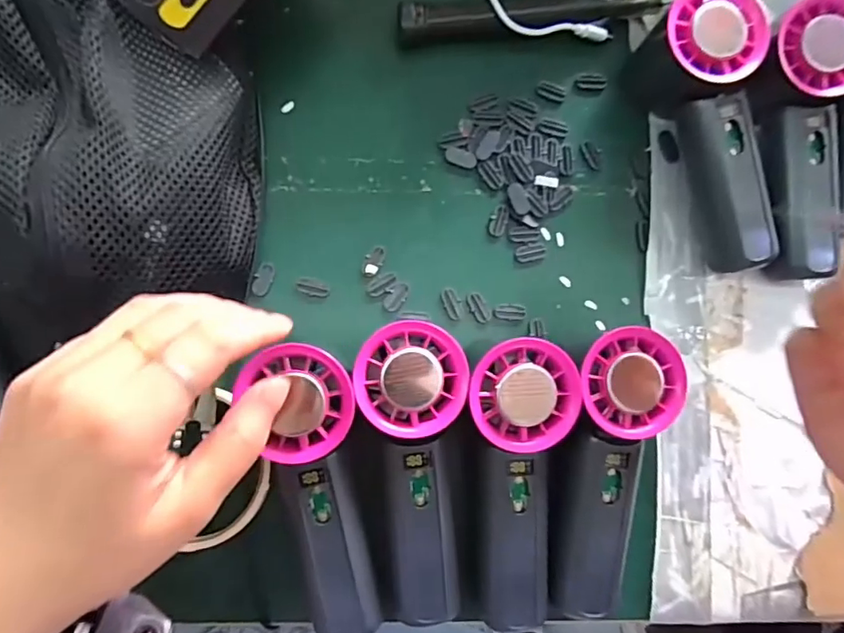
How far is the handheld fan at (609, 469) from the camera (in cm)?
30.0
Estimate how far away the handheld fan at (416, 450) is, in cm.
29.1
